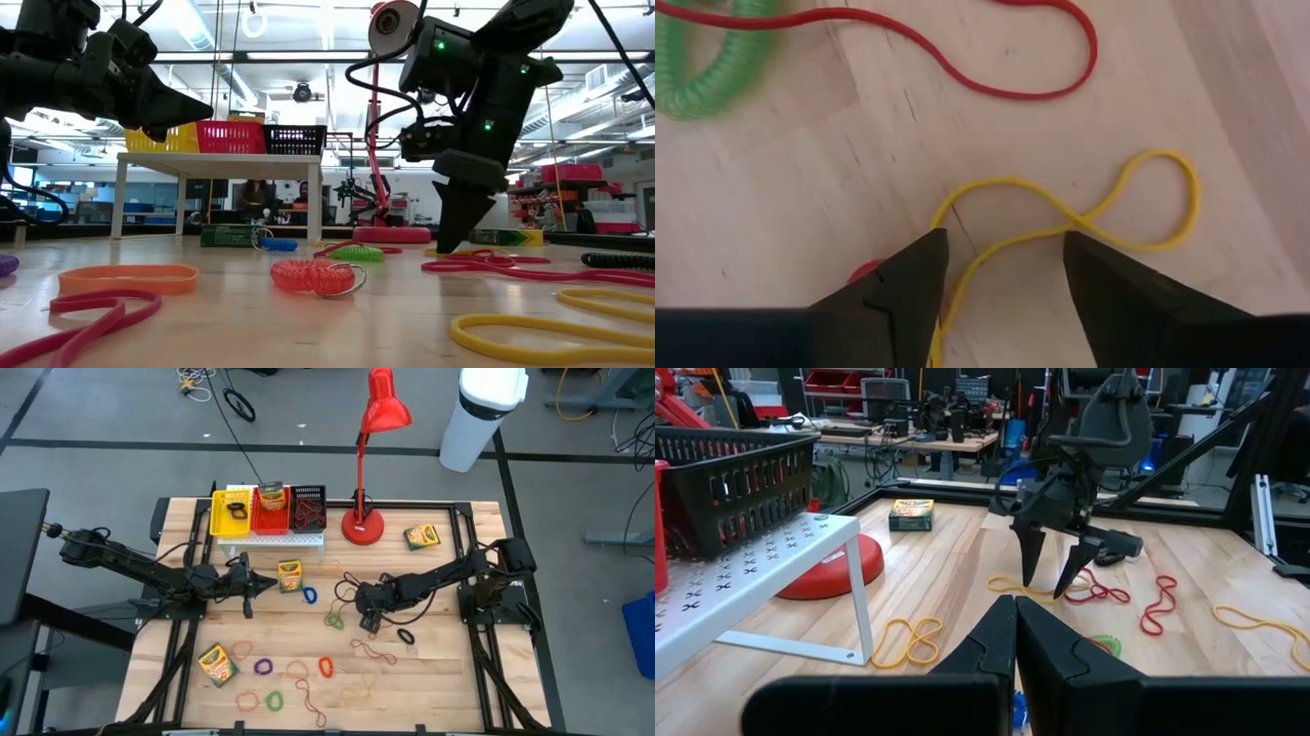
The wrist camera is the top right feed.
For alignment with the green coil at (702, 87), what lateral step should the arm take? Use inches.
3.9 inches to the left

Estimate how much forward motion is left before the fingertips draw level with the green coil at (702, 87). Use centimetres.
1.2 centimetres

